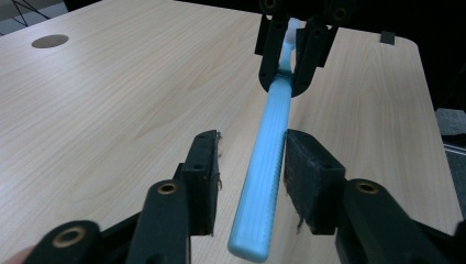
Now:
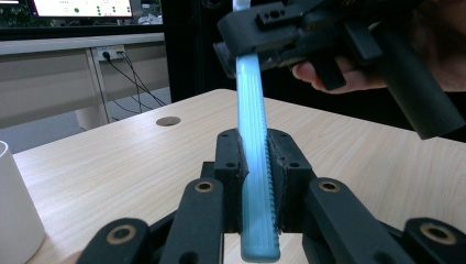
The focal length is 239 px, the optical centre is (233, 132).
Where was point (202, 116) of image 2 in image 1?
[99, 30]
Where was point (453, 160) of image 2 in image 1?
[364, 51]
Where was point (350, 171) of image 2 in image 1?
hidden
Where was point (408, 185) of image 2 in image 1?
[324, 81]
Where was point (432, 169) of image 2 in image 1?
[346, 63]
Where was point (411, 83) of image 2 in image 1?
out of view
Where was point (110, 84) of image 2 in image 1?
out of view
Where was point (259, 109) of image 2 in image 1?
moved
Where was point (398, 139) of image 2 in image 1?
hidden
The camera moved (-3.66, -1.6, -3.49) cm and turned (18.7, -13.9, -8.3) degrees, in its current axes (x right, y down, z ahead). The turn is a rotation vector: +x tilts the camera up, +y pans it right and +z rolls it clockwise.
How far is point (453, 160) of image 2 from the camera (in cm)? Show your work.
In image 1: (364, 51)
Lens distortion: small
Without the rotation = (364, 51) rotated by (-18.7, 13.9, 8.3) degrees = (450, 151)
Disparity in y = 151 - 160 = -9 px, too small to triangulate
Depth by eye ≈ 34.6 cm
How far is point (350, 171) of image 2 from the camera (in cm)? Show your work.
In image 1: hidden, so can't triangulate
Depth by eye ≈ 32.4 cm
